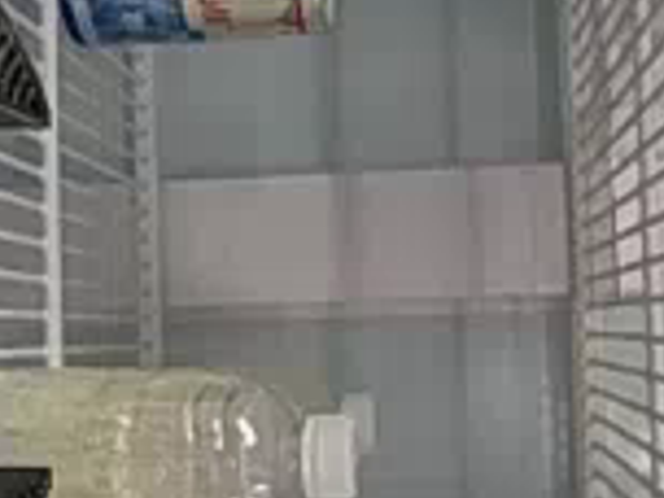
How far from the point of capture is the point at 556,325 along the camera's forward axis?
612mm

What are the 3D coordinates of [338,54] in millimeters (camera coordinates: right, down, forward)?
(5, -129, 639)

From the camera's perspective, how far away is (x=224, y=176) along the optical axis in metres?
0.639

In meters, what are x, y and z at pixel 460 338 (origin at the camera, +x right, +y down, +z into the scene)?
(0.084, 0.059, 0.617)

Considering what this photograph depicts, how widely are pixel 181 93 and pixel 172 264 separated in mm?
117

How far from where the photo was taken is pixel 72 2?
476mm

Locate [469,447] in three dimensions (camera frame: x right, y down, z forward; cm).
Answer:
(9.0, 13.1, 61.5)

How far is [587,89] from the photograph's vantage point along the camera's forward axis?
1.881 feet

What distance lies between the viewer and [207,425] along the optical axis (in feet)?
1.040

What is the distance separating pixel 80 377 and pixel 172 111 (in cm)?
34.6

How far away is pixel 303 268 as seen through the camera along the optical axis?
24.12 inches

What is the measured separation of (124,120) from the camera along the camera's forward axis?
0.632 m

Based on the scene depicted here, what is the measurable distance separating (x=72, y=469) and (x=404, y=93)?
1.277 ft

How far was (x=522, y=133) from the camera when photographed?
625 mm

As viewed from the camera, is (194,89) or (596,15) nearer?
(596,15)

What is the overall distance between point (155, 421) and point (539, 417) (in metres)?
0.358

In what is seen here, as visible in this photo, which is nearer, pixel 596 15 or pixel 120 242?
pixel 596 15

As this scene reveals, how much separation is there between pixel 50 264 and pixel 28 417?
14.2cm

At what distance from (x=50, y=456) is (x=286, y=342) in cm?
31.7

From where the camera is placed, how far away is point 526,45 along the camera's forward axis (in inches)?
24.67

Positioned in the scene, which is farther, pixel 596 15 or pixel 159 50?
pixel 159 50
